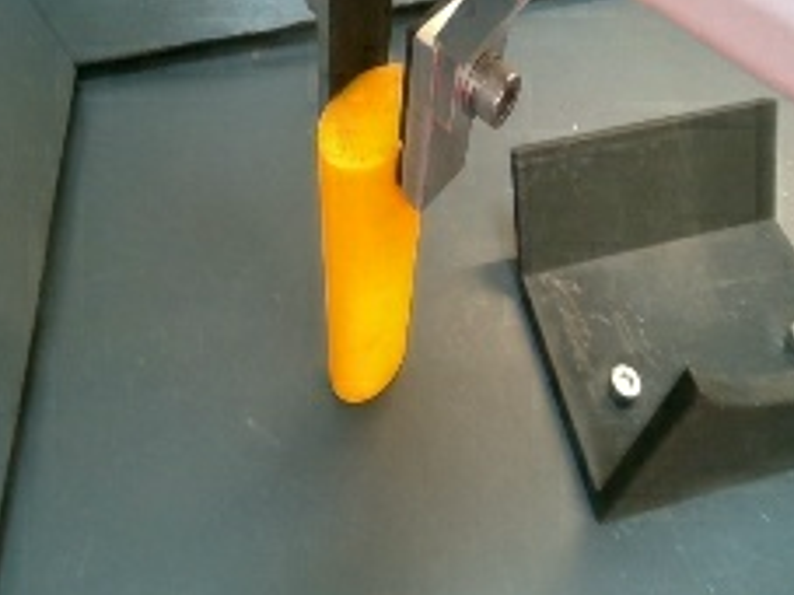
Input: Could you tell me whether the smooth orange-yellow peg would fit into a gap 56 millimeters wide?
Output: yes
